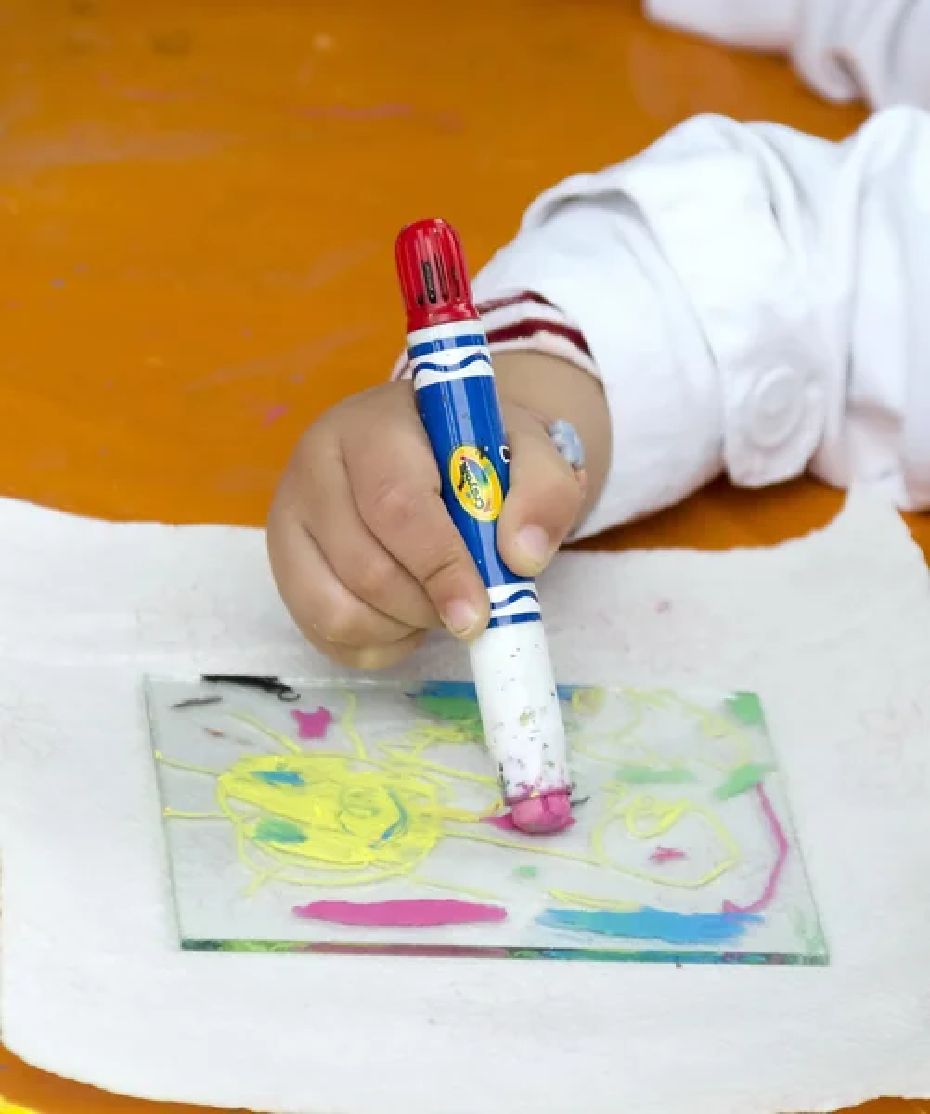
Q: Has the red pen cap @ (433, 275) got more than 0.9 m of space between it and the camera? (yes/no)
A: no
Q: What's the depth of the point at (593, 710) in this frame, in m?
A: Approximately 0.565 m.
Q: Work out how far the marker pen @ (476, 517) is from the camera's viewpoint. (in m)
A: I'd estimate 0.522 m.
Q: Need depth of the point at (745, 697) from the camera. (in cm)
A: The point at (745, 697) sits about 57.5 cm away.
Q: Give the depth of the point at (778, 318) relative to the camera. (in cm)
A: 63.5 cm.
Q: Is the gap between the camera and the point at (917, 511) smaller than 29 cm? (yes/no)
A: no
